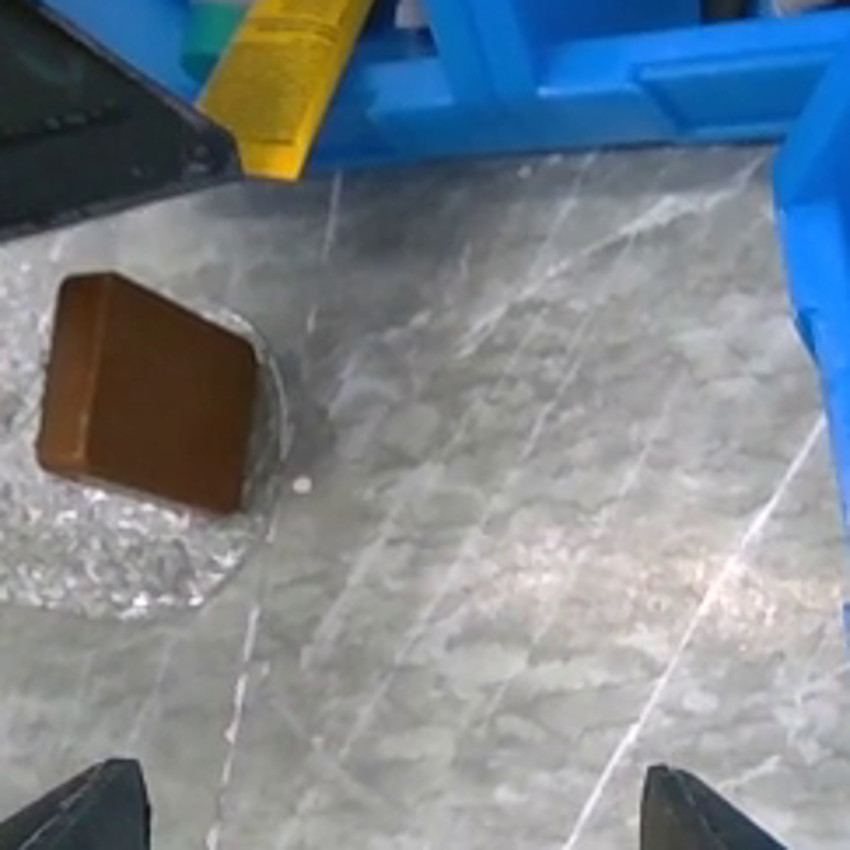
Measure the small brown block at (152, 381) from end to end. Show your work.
Physical size ≈ 5.9 cm
Edges: (136, 490), (165, 300)
Size in the image = √((165 - 136)² + (490 - 300)²) = 192 px
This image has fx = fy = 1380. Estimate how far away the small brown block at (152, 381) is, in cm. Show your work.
Distance from the camera = focal length × physical size / size in the image = 1380 × 5.9 / 192 = 42.4 cm
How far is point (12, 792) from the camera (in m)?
0.49
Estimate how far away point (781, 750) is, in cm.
37.1
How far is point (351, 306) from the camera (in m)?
0.45
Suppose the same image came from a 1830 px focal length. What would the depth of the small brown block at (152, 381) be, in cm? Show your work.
Distance from the camera = focal length × physical size / size in the image = 1830 × 5.9 / 192 = 56.2 cm
